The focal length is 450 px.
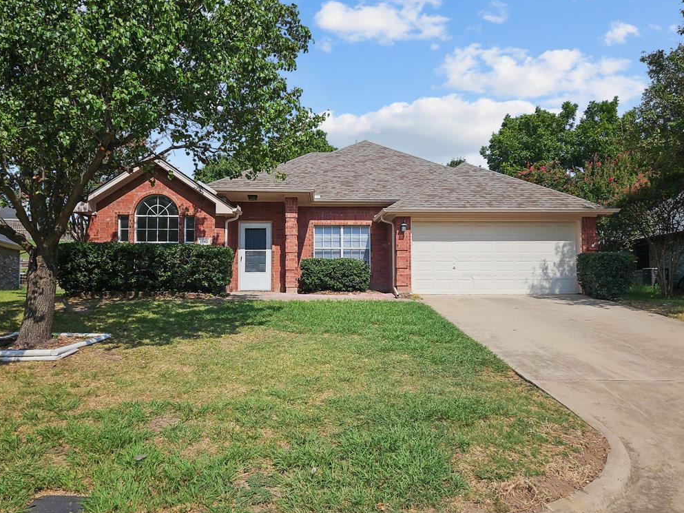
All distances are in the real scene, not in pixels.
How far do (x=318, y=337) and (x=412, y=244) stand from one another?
751cm

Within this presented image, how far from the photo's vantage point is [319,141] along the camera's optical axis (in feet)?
29.0

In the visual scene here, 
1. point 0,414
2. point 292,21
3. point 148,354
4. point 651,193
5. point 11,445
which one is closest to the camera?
point 11,445

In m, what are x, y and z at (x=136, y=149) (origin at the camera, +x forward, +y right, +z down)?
(6.93, -3.16, -1.64)

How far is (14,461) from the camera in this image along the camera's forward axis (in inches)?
134

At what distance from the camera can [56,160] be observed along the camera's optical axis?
6691 millimetres

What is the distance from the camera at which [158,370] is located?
5919mm

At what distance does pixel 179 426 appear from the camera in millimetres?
4043

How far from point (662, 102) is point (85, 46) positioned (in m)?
13.3

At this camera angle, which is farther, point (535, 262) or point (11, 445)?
point (535, 262)

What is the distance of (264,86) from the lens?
7.38m

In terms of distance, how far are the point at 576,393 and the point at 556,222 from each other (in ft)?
36.3

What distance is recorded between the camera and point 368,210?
16.4m

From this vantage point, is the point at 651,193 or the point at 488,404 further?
the point at 651,193

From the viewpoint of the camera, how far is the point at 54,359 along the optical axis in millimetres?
6404

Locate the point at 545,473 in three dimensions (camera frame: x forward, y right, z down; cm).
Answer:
(334, 151, 161)

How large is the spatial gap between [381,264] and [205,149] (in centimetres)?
942

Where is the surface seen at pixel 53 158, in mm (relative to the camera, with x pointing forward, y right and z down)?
(6547, -4192, -1420)

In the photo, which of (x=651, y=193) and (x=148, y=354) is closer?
(x=148, y=354)

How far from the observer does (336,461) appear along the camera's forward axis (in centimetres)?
339

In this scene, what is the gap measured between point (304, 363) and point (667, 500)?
4150 millimetres

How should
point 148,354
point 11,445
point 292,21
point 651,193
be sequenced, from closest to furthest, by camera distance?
point 11,445, point 148,354, point 292,21, point 651,193

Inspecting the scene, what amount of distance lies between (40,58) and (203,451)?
19.2 ft
